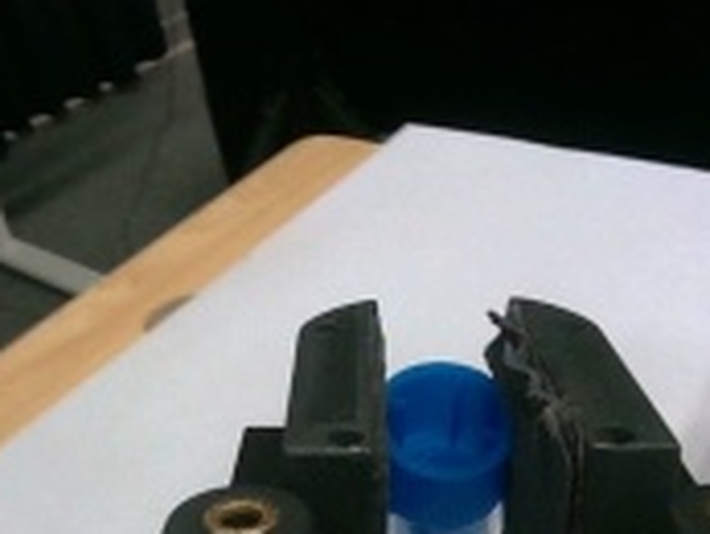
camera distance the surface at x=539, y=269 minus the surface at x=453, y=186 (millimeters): -94
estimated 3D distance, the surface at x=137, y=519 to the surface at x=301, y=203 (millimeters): 319
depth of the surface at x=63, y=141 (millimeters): 2429
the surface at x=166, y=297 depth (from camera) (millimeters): 572
